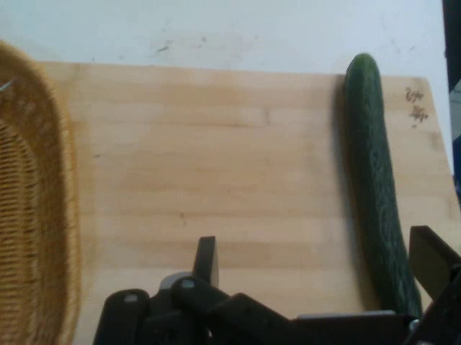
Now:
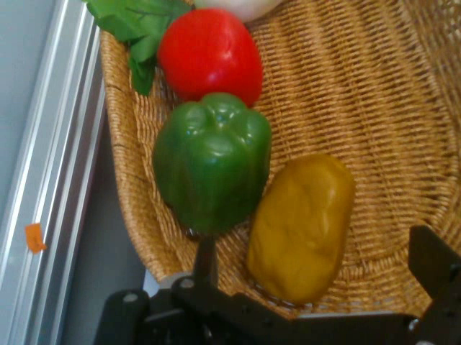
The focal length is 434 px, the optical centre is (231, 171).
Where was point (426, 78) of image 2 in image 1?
[28, 264]
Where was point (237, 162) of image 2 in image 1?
out of view
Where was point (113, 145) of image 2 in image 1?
out of view
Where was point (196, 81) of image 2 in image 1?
out of view
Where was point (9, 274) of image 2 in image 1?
out of view
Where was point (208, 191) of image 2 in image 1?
out of view
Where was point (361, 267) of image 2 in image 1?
out of view
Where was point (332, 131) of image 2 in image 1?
out of view
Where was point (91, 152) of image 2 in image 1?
out of view
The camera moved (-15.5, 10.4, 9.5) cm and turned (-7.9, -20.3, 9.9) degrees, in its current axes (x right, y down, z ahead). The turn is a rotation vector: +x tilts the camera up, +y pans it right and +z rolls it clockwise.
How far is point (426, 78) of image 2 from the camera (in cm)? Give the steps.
Same point in image 1: (28, 264)
Lens distortion: small
Corrected for the turn = (28, 264) rotated by (7.9, 20.3, -9.9) degrees = (208, 215)
Shift in x = 208 - 426 = -218 px
Pixels from centre = 208 - 231 = -23 px
Depth = (focal length * move right - pixels from centre * move ahead) / shift = (434 * (-15.5) - (-23) * 9.5) / (-218) = (-6727 - (-218.5)) / (-218) = -6508.5 / (-218) = 29.9 cm
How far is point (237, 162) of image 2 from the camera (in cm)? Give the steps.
Same point in image 1: out of view, so can't triangulate
Depth: about 24.8 cm
